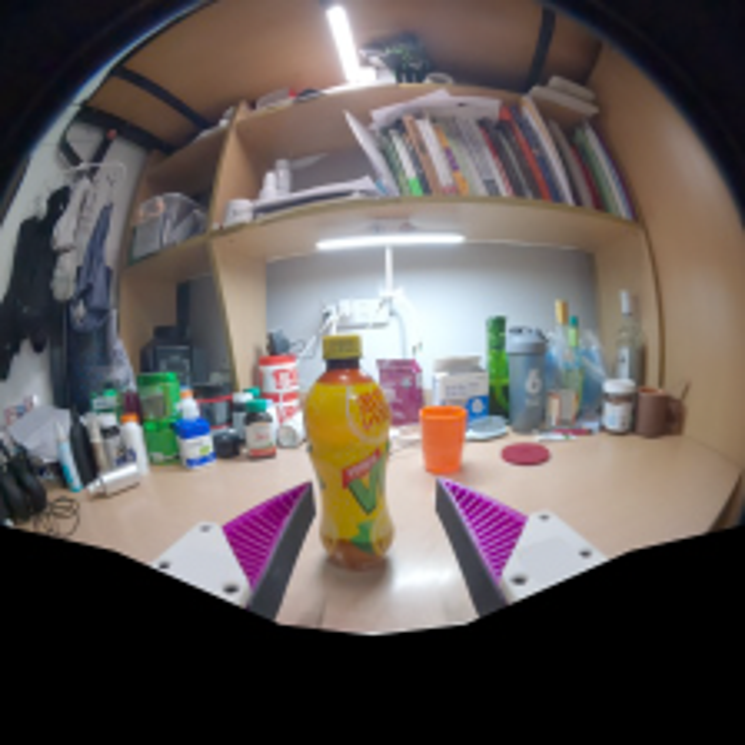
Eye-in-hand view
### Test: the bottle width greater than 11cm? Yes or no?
no

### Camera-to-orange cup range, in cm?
approx. 40.9cm

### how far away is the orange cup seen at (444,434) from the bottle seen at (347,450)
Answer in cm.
approx. 24.6cm

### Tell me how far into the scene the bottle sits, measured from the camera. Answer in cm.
approx. 19.8cm

